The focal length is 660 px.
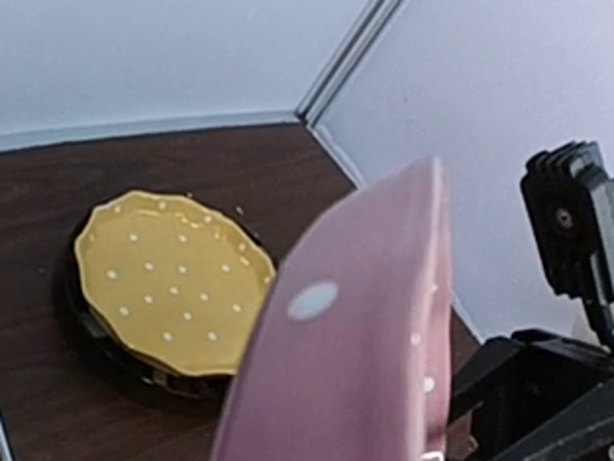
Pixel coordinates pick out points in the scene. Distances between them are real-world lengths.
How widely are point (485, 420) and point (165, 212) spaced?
422mm

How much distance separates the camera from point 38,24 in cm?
55.4

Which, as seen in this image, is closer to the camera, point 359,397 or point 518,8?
point 359,397

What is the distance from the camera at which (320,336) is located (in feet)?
0.243

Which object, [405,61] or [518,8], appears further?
[405,61]

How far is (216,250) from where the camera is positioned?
0.615 m

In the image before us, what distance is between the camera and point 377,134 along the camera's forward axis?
91.8 centimetres

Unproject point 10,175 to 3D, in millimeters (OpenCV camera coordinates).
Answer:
(-278, -57, 581)

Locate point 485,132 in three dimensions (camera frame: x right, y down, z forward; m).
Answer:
(0.225, -0.126, 0.810)

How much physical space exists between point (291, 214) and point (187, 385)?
0.308 m

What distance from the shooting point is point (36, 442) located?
0.424 m

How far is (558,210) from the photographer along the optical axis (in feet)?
0.728

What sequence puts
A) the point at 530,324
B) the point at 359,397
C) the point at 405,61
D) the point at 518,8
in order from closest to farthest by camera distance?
the point at 359,397
the point at 518,8
the point at 530,324
the point at 405,61

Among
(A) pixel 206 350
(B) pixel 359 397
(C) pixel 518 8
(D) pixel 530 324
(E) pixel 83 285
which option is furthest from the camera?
(D) pixel 530 324

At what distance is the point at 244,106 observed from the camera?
86.6 cm

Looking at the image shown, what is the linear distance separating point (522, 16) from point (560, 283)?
60.9cm

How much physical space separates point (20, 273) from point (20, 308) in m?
0.037

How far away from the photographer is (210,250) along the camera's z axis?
0.609 metres

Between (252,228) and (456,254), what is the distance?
302 mm

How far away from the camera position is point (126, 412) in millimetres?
480

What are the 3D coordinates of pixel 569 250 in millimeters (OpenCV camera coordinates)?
(94, 5, 224)

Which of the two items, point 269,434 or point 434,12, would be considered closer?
point 269,434

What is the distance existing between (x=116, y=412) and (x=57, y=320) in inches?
3.62
